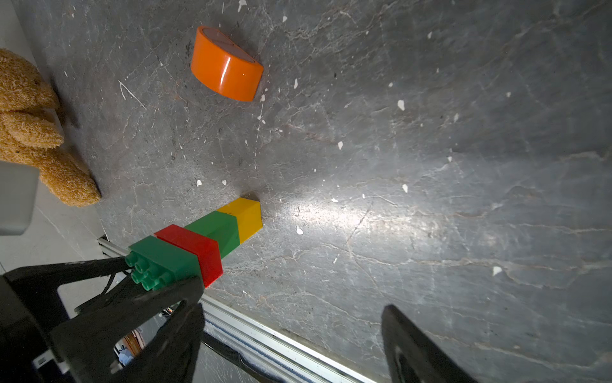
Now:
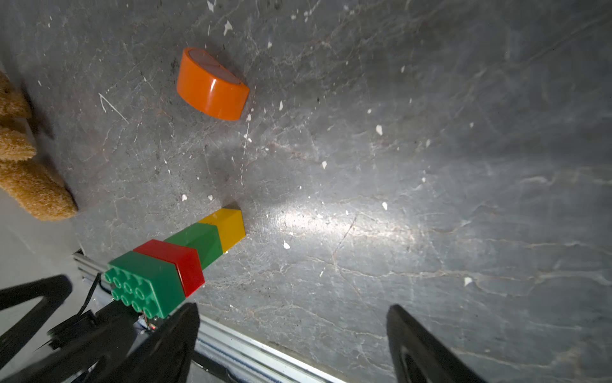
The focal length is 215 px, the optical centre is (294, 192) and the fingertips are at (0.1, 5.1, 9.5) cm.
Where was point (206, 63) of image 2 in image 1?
[220, 41]
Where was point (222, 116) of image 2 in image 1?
[236, 97]
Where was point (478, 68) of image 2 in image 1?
[519, 28]
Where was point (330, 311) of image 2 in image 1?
[343, 299]
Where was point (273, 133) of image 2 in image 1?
[287, 113]
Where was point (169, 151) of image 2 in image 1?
[185, 136]
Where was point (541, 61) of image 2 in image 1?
[598, 15]
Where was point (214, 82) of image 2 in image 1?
[229, 60]
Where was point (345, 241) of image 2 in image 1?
[361, 226]
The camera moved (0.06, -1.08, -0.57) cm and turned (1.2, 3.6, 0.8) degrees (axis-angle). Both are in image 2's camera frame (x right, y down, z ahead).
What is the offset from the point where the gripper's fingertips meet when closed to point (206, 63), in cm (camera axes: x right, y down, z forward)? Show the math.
Same point in image 1: (220, 41)
Lens distortion: small
With the camera's turn undone = (220, 41) rotated by (-1.2, -3.6, -0.8) degrees = (204, 45)
Shift in y = 45 - 63 = -18 px
Pixels from centre = 45 - 192 = -147 px
Depth = (focal length * move down - pixels from centre * move ahead) / shift = (215 * (-1.08) - (-147) * (-0.57)) / (-18) = (-232.2 - 83.79) / (-18) = -315.99 / (-18) = 17.6 cm
Right of the camera ~ -7.3 cm
Down from the camera ~ -9.8 cm
From the fingertips = (right, down, depth) - fingertips = (-7.3, -9.8, 17.6) - (0.1, 5.1, 9.5) = (-7.4, -14.9, 8.1) cm
Between the fingers? no
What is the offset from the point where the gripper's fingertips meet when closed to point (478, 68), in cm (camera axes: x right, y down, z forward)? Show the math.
Same point in image 1: (519, 28)
Lens distortion: small
With the camera's turn undone = (519, 28) rotated by (-1.2, -3.6, -0.8) degrees = (487, 42)
Shift in y = 42 - 68 = -26 px
Pixels from centre = 42 - 192 = -150 px
Depth = (focal length * move down - pixels from centre * move ahead) / shift = (215 * (-1.08) - (-150) * (-0.57)) / (-26) = (-232.2 - 85.5) / (-26) = -317.7 / (-26) = 12.2 cm
Right of the camera ~ 10.5 cm
Down from the camera ~ -6.5 cm
From the fingertips = (right, down, depth) - fingertips = (10.5, -6.5, 12.2) - (0.1, 5.1, 9.5) = (10.4, -11.6, 2.7) cm
Between the fingers? no
